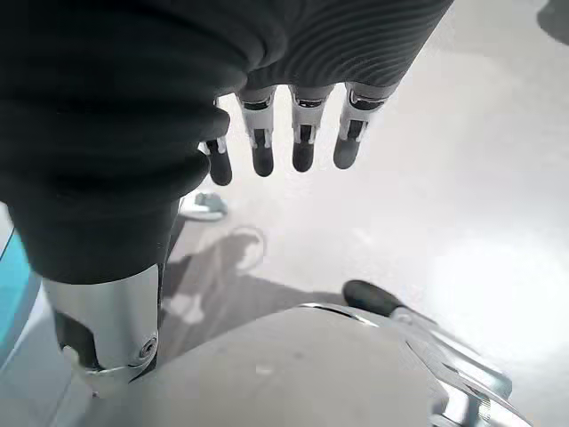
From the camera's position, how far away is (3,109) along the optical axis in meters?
0.04

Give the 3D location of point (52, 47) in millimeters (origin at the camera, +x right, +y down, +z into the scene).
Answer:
(-29, -21, 33)

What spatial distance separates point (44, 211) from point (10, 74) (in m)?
0.02

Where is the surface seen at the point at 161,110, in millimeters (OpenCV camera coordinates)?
(-19, -17, 43)

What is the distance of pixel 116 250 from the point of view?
0.05m

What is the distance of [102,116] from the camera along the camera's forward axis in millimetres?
38

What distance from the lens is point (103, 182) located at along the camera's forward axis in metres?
0.04

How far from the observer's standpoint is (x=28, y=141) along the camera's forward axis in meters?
0.04

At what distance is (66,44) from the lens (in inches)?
1.31

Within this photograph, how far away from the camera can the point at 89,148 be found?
0.04 metres

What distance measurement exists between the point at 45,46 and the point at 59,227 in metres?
0.03

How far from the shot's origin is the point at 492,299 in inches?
15.35

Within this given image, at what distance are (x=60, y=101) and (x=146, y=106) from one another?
0.01m

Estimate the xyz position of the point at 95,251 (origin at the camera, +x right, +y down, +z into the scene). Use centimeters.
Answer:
(-3.5, 0.6, 5.1)

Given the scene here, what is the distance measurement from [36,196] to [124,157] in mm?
15

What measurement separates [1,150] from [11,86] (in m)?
0.01

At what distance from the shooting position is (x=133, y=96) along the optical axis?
4.0 cm

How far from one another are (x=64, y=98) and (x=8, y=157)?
13mm
